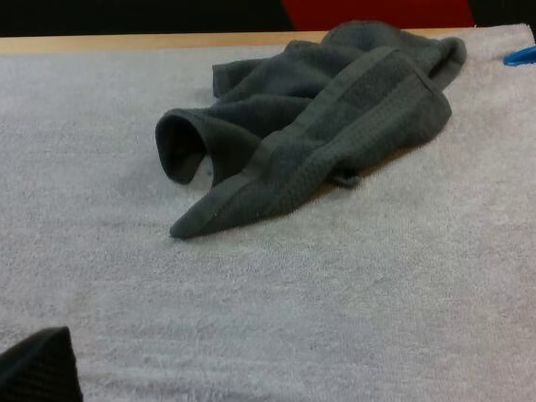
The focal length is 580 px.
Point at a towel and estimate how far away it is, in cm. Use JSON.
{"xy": [309, 114], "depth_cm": 53.0}
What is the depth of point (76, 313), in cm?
45.4
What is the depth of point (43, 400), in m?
0.086
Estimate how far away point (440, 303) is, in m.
0.423
